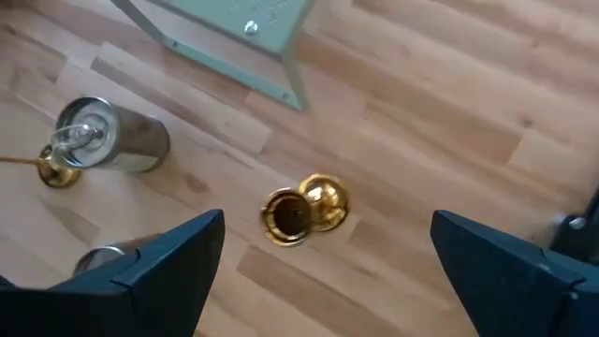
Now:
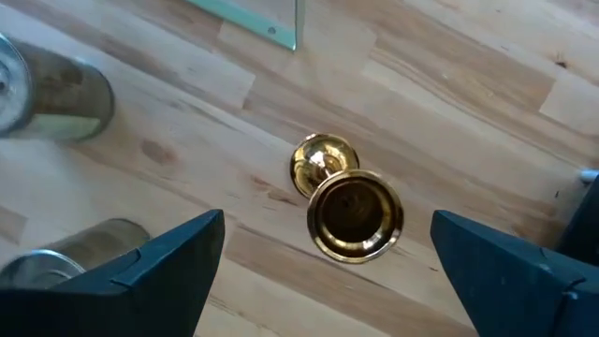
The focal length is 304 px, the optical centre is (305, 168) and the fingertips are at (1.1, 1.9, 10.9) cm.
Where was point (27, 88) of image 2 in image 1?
[116, 135]
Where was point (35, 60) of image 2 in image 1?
[123, 117]
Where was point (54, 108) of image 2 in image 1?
[130, 149]
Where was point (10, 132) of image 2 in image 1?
[100, 164]
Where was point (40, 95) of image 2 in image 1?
[123, 140]
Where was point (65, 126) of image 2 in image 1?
[134, 162]
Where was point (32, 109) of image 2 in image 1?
[117, 149]
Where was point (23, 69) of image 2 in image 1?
[116, 123]
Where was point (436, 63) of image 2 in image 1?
[415, 120]
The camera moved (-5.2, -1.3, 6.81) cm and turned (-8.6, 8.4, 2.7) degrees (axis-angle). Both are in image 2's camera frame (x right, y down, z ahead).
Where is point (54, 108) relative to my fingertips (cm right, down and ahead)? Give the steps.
In image 1: (130, 149)
Lens distortion: small
Without the rotation = (130, 149) rotated by (8.6, -8.4, -2.7) degrees = (58, 108)
Shift in x = 58 - 54 = 4 px, too small to triangulate
Estimated depth ≈ 22.6 cm
Right of the camera ≈ -18.9 cm
Down from the camera ≈ -4.5 cm
Offset = (right, down, depth) - fingertips = (-18.9, -4.5, 22.6) - (1.1, 1.9, 10.9) = (-20.0, -6.4, 11.7) cm
Between the fingers? no
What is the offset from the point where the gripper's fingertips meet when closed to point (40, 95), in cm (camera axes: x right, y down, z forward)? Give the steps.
In image 1: (123, 140)
Lens distortion: small
Without the rotation = (123, 140) rotated by (8.6, -8.4, -2.7) degrees = (48, 98)
Shift in x = 48 - 40 = 8 px, too small to triangulate
Estimated depth ≈ 21.2 cm
Right of the camera ≈ -18.8 cm
Down from the camera ≈ -5.1 cm
Offset = (right, down, depth) - fingertips = (-18.8, -5.1, 21.2) - (1.1, 1.9, 10.9) = (-19.9, -7.0, 10.3) cm
Between the fingers? no
